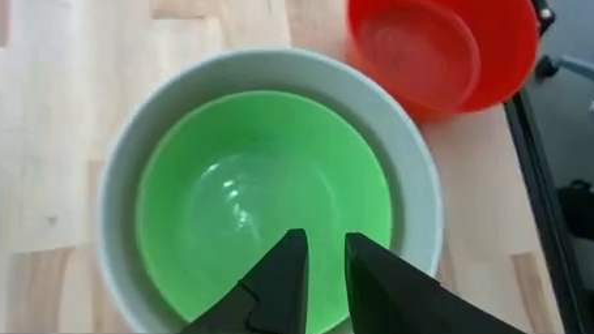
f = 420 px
### Locate the green bowl and estimate the distance from the camera (meters).
(246,197), 0.24 metres

### i need the depth for the white bowl @ (422,197)
Report lengths in meters. No need to be exact. Just the number.
0.19

